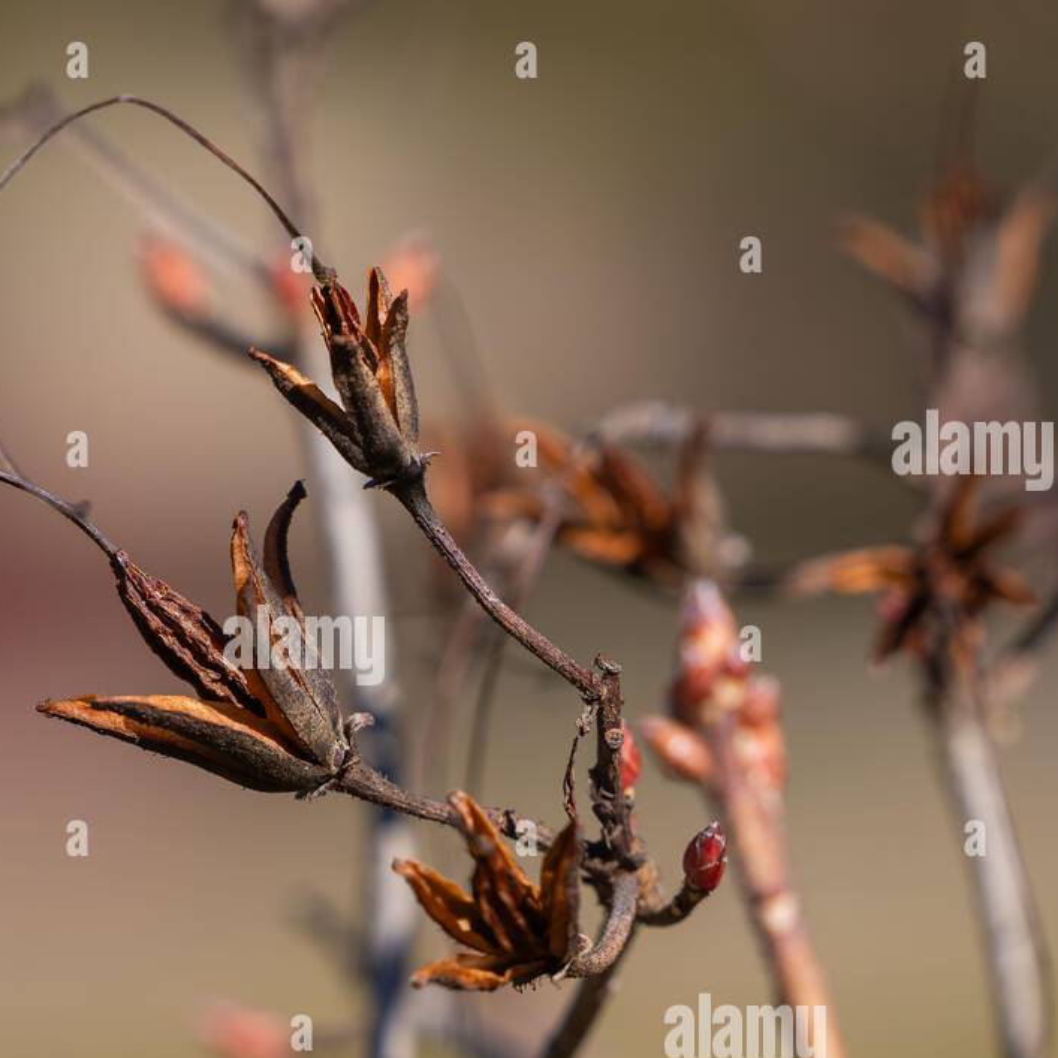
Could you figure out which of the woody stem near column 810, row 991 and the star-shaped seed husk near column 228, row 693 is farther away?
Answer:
The woody stem
